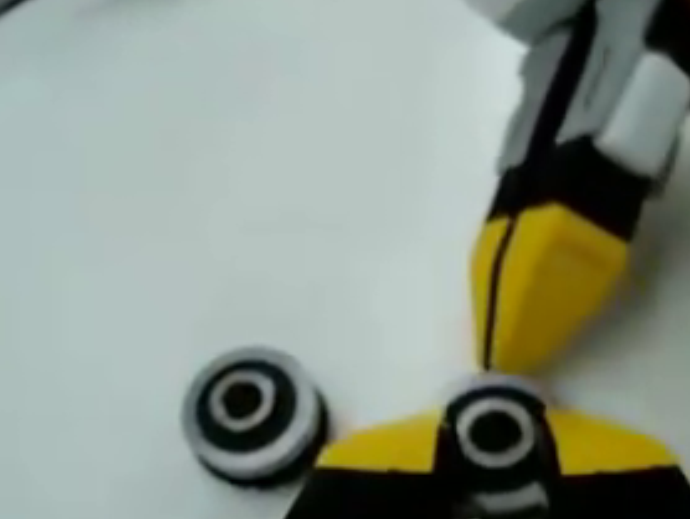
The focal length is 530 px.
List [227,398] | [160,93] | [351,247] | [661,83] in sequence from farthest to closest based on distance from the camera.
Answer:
[160,93] > [351,247] > [227,398] > [661,83]

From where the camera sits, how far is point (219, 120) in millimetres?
312

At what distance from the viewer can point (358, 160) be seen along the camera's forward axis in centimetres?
25.5

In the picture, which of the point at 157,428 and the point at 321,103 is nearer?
the point at 157,428

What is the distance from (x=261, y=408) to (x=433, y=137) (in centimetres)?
16.9

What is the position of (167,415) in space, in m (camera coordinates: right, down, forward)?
(-0.063, 0.054, 0.170)

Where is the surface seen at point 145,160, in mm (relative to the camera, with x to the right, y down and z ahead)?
(-121, -53, 295)

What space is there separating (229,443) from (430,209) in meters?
0.129

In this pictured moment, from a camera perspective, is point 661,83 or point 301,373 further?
point 301,373

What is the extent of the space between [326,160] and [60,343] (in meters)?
0.155

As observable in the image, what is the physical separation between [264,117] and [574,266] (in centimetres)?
22.1

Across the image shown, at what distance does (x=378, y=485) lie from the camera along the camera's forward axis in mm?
90

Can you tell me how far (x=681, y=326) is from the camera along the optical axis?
0.151 metres

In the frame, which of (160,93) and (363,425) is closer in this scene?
(363,425)

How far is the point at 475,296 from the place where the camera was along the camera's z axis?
158 mm

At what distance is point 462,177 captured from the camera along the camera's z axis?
0.231 m

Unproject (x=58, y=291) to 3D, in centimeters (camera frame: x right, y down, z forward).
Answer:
(-13.7, 2.0, 22.5)

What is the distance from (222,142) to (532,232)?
0.676 feet

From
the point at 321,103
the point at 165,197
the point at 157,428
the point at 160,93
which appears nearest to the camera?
the point at 157,428

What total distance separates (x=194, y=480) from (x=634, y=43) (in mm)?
185

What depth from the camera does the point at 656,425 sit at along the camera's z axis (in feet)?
0.431

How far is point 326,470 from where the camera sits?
96 mm

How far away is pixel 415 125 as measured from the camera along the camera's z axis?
0.268 meters
